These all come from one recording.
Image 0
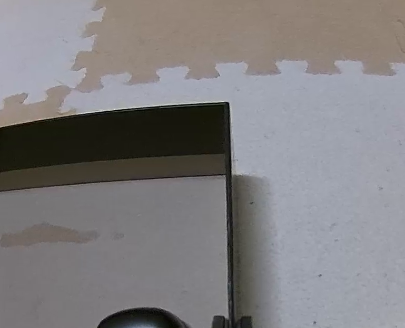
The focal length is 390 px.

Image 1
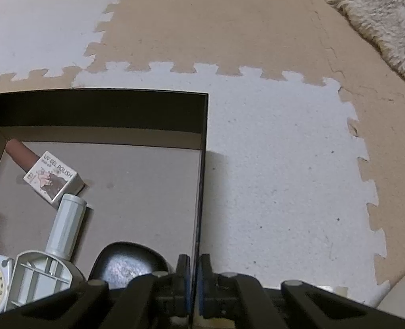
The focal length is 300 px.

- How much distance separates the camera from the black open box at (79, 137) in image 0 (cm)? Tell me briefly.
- I'd say 21.2cm.
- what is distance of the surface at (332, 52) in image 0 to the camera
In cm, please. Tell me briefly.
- About 30.5cm from the camera.
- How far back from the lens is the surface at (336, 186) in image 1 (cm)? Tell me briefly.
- It's about 24.1cm away.
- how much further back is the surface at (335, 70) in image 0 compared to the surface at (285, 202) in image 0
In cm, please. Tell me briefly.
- Close to 5.6cm.
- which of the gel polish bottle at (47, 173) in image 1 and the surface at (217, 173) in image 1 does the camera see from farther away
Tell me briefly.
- It's the surface at (217, 173) in image 1.
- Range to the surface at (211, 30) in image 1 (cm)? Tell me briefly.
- It's 33.6cm away.
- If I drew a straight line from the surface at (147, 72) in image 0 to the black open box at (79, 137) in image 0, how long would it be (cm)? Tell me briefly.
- I'd say 12.2cm.
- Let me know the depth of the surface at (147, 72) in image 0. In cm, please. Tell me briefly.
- Depth: 31.5cm.
